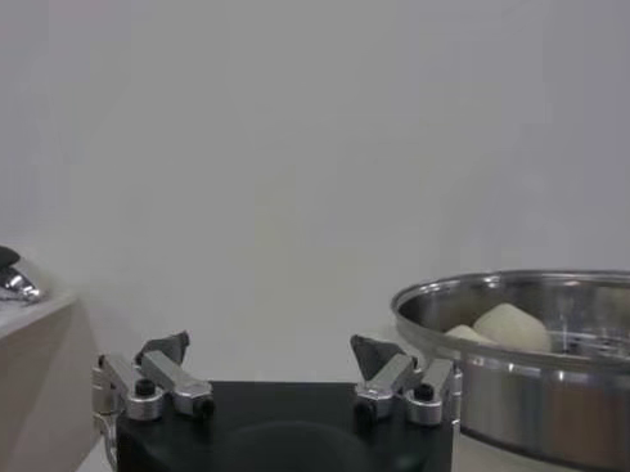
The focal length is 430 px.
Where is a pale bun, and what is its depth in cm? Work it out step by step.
Location: (513, 326)
Opposite edges: (484, 314), (551, 348)
Size in pixels = √((551 - 484)² + (348 - 314)²) = 75 px
Real size ≈ 7.7 cm
Depth = focal length · real size / size in pixels = 430 · 7.7 / 75 = 44.1 cm
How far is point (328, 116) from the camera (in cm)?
71.9
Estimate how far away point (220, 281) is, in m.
0.755
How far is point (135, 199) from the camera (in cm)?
76.6
